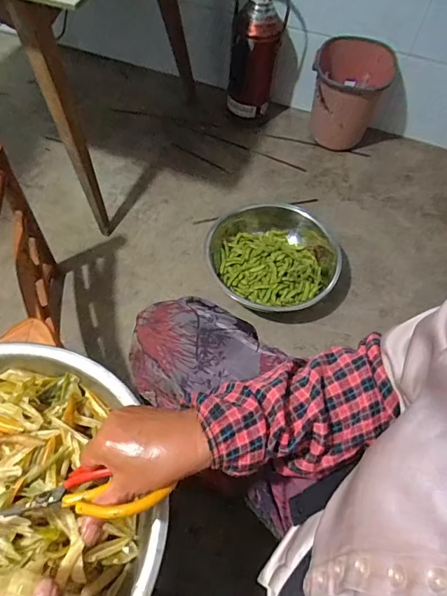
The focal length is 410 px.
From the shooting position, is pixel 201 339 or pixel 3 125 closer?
pixel 201 339

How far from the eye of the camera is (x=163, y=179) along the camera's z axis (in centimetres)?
123.3

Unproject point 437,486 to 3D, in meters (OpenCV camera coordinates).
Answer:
(0.127, 0.111, 0.245)

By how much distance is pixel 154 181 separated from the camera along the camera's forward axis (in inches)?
48.54

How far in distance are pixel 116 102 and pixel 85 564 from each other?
1.318 metres

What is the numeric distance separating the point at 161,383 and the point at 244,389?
0.382 feet

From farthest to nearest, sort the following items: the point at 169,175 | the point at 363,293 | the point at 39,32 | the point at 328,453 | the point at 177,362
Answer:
the point at 169,175, the point at 363,293, the point at 39,32, the point at 177,362, the point at 328,453

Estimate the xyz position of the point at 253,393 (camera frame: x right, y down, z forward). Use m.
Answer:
(0.028, 0.090, 0.388)

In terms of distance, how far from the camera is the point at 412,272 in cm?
118.2

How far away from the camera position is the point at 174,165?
1373mm

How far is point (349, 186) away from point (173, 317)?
1055 millimetres

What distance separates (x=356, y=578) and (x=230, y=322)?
288mm

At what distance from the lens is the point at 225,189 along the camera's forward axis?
1.281 m

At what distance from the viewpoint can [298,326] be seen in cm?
105.2

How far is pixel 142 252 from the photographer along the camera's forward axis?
44.35 inches

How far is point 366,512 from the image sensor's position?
278 mm

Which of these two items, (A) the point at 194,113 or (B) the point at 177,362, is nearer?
(B) the point at 177,362

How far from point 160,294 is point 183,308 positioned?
60.6cm

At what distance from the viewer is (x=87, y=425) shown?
48.3 centimetres

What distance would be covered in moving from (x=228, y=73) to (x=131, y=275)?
0.842 metres

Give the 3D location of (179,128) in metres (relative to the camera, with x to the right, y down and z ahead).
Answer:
(-0.147, -0.558, 1.364)

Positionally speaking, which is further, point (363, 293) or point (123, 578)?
point (363, 293)

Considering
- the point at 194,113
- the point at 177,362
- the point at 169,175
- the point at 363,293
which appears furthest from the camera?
the point at 194,113
